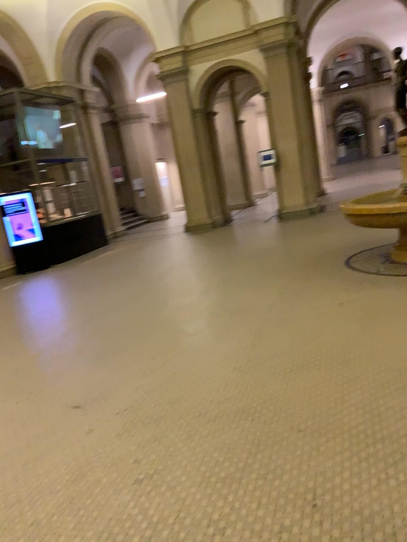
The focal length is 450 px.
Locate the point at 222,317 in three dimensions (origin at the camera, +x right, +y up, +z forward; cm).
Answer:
(21, -54, 461)

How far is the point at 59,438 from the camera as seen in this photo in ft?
9.29

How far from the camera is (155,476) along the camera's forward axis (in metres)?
2.30

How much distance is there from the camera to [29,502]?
2.28 m

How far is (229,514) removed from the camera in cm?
196

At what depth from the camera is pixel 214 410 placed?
2828mm

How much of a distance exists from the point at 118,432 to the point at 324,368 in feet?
4.74

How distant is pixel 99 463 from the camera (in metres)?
2.49

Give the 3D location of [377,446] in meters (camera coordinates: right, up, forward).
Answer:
(0.86, -0.90, 2.21)

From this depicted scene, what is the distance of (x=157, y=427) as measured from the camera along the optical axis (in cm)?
274

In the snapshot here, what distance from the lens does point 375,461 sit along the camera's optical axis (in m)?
2.12

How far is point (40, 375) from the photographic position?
3.91 metres

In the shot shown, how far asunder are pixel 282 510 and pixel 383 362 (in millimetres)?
1510

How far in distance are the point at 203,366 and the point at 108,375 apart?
2.61ft

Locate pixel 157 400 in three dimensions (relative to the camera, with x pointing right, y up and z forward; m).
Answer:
(-0.31, -0.93, 3.09)

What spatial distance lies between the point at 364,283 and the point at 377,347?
1.63m

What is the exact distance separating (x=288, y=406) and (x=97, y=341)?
94.7 inches
